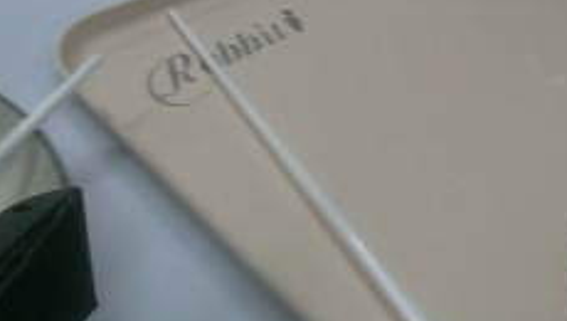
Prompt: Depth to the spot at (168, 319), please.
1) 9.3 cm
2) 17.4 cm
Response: 2

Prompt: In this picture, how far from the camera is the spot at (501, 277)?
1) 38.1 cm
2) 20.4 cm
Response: 2

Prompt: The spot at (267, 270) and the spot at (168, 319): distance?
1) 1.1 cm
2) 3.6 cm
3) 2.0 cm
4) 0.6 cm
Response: 2

